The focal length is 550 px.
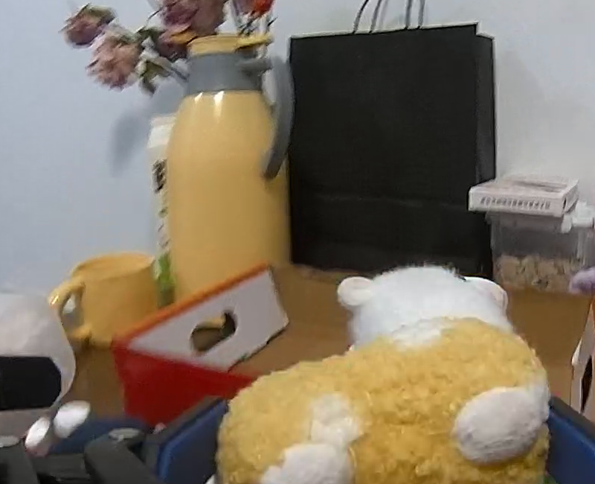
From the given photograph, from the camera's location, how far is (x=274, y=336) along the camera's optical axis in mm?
543

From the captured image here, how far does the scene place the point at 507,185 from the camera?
0.553 meters

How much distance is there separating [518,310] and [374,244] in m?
0.230

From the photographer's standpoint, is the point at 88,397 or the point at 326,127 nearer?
the point at 88,397

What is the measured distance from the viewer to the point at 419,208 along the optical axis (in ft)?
2.003

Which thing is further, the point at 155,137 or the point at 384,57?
the point at 155,137

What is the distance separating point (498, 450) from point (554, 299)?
0.373m

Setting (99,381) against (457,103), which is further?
(457,103)

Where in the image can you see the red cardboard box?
(204, 356)

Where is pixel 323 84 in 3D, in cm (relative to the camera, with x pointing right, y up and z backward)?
(2.8, 19.2, -65.7)

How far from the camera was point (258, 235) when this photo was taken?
0.583 metres

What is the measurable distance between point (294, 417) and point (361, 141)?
0.555 metres

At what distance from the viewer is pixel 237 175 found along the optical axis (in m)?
0.563

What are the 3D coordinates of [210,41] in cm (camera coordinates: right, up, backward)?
(-9.7, 21.3, -56.0)

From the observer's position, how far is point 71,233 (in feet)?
3.665

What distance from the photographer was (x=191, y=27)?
61.7 cm

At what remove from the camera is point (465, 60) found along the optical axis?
0.545 metres

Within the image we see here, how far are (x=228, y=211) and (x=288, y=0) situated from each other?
14.99 inches
